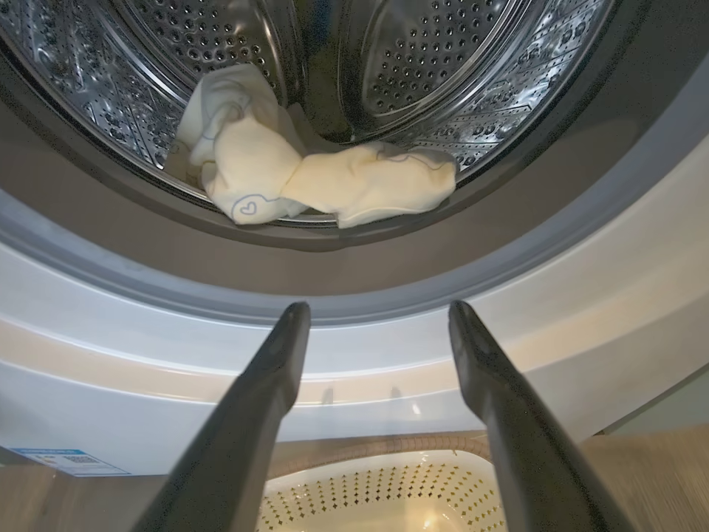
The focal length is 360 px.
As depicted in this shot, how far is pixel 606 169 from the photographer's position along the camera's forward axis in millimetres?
135

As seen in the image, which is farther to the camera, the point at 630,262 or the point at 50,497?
the point at 50,497

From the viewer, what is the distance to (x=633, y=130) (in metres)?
0.124

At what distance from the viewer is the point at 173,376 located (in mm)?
247

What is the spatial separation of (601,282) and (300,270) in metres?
0.172

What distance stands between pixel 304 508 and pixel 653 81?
45.6 centimetres

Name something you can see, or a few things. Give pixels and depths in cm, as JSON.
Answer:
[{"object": "small blue label", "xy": [67, 460], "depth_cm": 34.6}]

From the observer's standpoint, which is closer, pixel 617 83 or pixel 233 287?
pixel 617 83

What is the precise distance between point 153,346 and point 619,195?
260 millimetres

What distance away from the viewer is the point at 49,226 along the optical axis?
0.175m

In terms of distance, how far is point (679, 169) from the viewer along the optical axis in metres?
0.138

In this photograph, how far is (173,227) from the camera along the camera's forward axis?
0.751 feet

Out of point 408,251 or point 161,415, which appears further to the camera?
point 161,415

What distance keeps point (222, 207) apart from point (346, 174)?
0.079 m

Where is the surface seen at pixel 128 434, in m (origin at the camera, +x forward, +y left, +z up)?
(0.293, 0.178, -0.133)

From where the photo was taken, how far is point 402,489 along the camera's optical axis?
40.1 cm

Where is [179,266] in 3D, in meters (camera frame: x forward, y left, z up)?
(0.209, 0.098, 0.000)

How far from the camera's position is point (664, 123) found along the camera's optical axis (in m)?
0.120
